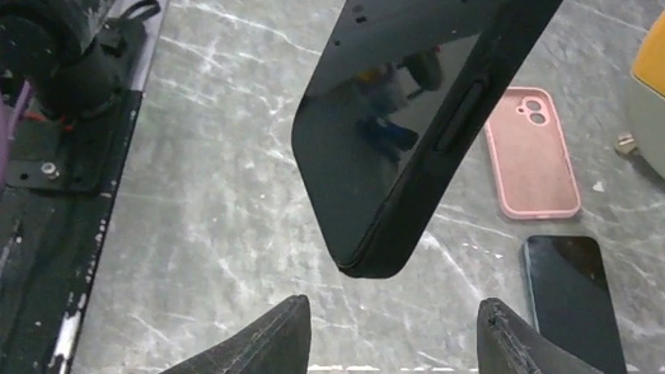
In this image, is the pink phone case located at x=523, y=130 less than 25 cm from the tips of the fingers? no
